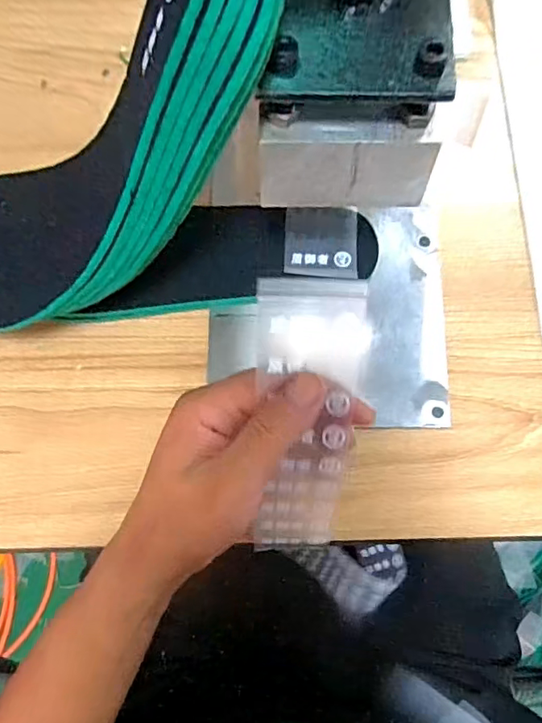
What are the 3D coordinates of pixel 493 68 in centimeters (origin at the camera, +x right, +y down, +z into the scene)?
(15.4, -19.1, 41.0)

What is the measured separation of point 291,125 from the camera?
0.823 feet

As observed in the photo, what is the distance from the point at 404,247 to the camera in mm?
351

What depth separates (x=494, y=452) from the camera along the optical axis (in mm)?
298

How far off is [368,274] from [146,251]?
0.137 m

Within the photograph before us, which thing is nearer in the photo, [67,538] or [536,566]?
[67,538]

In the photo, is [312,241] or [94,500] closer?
[94,500]

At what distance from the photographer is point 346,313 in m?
0.215

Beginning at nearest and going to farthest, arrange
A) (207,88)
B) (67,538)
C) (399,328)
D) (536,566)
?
(207,88) → (67,538) → (399,328) → (536,566)

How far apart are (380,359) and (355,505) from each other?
0.290 feet

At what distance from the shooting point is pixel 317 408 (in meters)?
0.215

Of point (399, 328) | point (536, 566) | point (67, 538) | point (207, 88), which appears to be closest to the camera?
point (207, 88)

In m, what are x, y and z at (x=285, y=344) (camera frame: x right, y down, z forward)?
(0.007, -0.004, 0.216)

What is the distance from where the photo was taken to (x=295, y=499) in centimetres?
25.0

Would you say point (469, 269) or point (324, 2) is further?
point (469, 269)

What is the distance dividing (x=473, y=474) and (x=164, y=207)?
0.215 m

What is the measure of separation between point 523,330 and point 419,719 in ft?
1.041

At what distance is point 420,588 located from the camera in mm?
473

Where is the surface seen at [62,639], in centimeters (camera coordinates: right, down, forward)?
(-10.0, 13.4, 22.8)

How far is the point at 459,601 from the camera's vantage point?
45.8 centimetres

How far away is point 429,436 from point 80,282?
205 mm

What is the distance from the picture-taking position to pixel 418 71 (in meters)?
0.234

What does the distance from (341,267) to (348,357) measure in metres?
0.130
